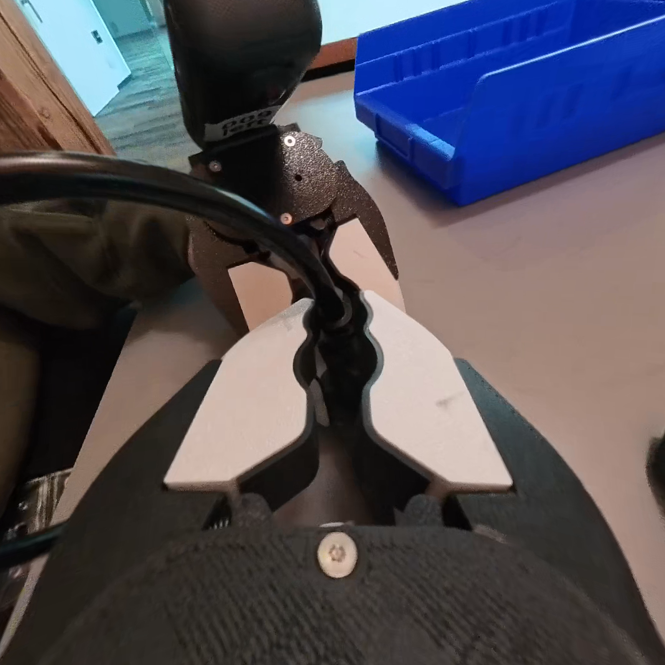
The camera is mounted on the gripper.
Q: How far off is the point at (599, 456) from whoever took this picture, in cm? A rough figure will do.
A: 16 cm
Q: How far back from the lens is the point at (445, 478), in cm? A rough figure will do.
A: 7 cm
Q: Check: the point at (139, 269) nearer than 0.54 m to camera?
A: yes
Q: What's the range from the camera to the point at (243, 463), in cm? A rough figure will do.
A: 7 cm
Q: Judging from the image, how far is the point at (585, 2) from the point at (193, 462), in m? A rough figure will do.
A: 0.59 m
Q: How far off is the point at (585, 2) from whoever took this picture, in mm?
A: 366 mm
